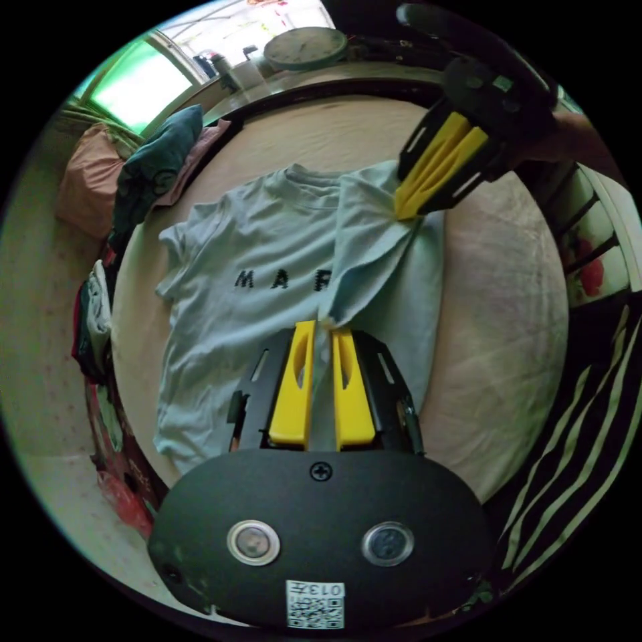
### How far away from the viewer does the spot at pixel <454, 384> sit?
It's roughly 165 millimeters from the lens.

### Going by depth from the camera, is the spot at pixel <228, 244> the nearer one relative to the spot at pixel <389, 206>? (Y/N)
N.

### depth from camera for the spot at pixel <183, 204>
It's about 336 millimeters away.

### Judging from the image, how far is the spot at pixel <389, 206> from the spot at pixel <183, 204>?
I get 486 millimeters.

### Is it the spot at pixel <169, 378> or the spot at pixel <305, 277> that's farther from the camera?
That would be the spot at pixel <169, 378>.

